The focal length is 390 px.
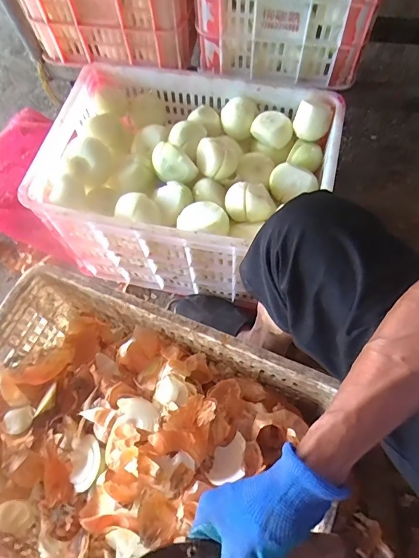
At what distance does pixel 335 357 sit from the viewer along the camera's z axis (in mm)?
431

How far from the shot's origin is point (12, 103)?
919 millimetres

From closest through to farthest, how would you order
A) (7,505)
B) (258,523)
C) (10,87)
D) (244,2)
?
(258,523), (7,505), (244,2), (10,87)

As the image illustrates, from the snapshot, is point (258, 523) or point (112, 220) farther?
point (112, 220)

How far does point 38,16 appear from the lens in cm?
67.3

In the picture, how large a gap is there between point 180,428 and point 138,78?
57.5 cm

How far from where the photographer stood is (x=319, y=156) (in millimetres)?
657

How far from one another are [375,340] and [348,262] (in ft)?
0.249

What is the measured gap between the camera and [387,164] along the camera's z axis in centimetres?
90.4

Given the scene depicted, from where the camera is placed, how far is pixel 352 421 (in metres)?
0.308

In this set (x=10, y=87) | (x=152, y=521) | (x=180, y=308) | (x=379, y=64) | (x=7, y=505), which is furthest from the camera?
(x=10, y=87)

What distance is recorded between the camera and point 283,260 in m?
0.388

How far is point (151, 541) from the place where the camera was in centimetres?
43.9

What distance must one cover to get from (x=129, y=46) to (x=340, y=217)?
555mm

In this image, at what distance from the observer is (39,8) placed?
65.9cm

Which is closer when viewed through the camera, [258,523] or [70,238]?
[258,523]

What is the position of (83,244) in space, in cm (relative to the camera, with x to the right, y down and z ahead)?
(-22.7, -6.2, 70.2)

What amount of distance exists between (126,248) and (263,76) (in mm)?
404

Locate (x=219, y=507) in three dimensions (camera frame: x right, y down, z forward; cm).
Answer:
(0.8, 18.8, 32.0)

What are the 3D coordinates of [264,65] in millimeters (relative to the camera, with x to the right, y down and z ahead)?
(98, -379, 693)

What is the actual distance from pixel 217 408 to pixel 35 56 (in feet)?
2.394

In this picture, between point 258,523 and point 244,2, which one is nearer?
point 258,523

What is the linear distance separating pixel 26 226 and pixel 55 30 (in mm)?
382
